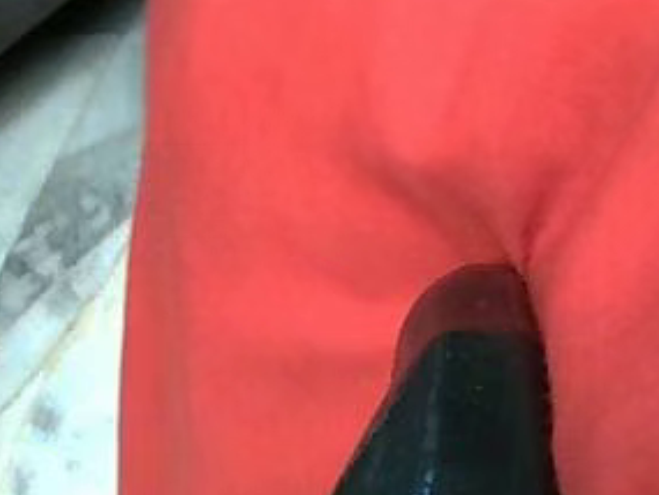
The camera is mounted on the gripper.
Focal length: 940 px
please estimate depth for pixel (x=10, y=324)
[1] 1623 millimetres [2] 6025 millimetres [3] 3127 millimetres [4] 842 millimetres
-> 4
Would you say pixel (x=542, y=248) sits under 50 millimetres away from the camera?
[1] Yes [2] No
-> 2
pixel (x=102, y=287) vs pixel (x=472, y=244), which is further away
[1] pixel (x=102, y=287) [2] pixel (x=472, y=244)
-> 1
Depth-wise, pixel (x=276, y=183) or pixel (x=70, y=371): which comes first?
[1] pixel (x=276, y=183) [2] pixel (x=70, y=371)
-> 1
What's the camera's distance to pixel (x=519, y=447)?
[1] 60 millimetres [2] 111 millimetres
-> 1
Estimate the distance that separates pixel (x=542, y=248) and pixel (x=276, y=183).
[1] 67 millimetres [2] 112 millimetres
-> 1
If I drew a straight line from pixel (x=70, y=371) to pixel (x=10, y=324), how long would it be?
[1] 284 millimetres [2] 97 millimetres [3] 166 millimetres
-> 2
